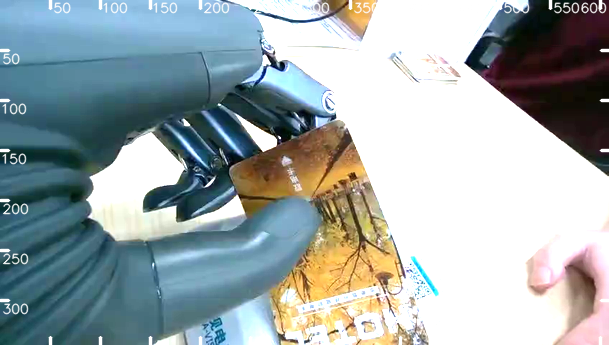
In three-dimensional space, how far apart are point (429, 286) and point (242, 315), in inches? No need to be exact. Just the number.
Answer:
4
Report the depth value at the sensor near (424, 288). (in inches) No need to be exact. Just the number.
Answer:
6
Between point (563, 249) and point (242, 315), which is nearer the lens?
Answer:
point (242, 315)
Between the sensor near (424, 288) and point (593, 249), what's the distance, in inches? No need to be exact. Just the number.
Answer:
5
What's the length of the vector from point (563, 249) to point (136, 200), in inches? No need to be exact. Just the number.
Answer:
10
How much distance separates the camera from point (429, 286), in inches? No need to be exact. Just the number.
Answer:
6
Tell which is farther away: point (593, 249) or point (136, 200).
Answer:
point (593, 249)
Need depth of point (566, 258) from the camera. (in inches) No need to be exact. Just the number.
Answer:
8
